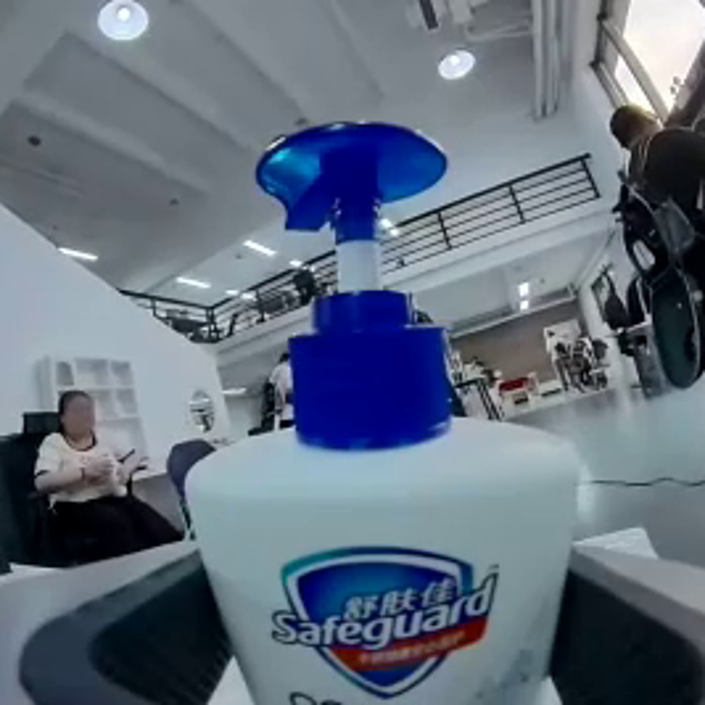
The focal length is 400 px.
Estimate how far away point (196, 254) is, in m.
7.700
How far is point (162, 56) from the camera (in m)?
4.319
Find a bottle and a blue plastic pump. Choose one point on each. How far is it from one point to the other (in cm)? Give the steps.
Bottle: pixel (384, 545), depth: about 6.7 cm
Blue plastic pump: pixel (368, 368), depth: about 7.6 cm
Offset in the image plane: about 3.1 cm
Depth offset = 7.6 - 6.7 = 0.9 cm
Total distance = sqrt(offset in the image plane^2 + depth offset^2) = sqrt(3.1^2 + 0.9^2) = 3.2 cm
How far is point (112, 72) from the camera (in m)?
4.180
